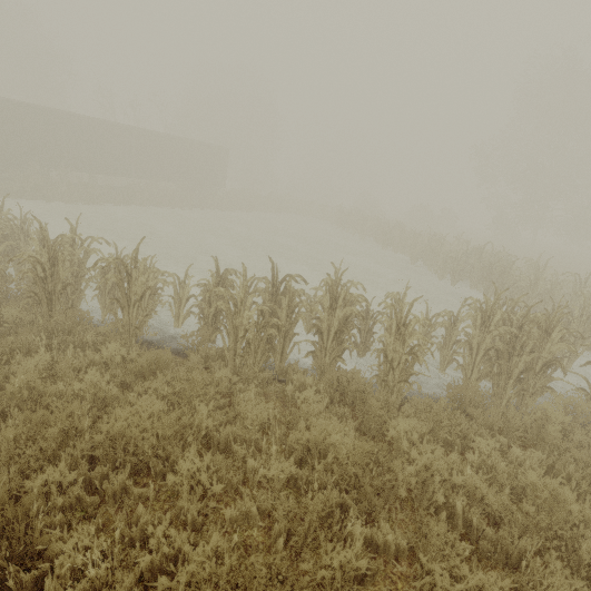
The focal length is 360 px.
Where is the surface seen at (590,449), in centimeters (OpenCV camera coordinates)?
(418, 217, 513)

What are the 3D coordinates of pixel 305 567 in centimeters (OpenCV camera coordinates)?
(8, 210, 283)

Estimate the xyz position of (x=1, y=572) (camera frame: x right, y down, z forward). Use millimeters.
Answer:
(-2176, 2046, 2705)

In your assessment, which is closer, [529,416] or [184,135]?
[529,416]

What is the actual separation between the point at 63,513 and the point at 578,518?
5.04 m

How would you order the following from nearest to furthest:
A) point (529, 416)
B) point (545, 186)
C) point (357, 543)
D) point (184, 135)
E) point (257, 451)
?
point (357, 543) < point (257, 451) < point (529, 416) < point (545, 186) < point (184, 135)

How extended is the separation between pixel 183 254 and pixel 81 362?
37.3 feet

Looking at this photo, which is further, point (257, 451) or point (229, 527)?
point (257, 451)

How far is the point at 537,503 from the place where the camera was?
392cm

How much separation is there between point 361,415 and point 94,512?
348cm

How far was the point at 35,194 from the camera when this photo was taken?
21.6 meters

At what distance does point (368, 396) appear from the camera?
16.3 ft

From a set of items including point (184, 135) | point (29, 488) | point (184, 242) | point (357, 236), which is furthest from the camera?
point (184, 135)

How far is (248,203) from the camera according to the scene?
33.4 m

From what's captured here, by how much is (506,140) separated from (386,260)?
27764mm

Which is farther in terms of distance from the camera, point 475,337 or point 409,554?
point 475,337

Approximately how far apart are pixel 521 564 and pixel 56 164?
2949cm

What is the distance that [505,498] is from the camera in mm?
3955

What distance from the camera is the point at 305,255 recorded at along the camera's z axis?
19062mm

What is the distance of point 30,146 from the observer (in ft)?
73.2

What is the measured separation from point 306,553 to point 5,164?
30.5m
